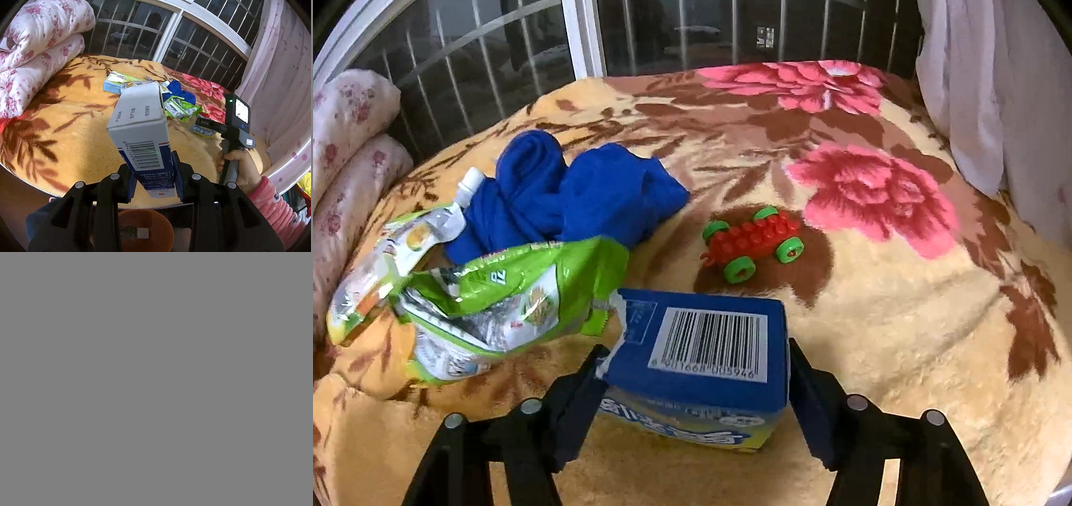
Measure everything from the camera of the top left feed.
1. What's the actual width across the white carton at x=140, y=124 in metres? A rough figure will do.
~0.03 metres.
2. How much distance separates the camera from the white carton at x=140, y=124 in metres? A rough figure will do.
~0.06 metres.
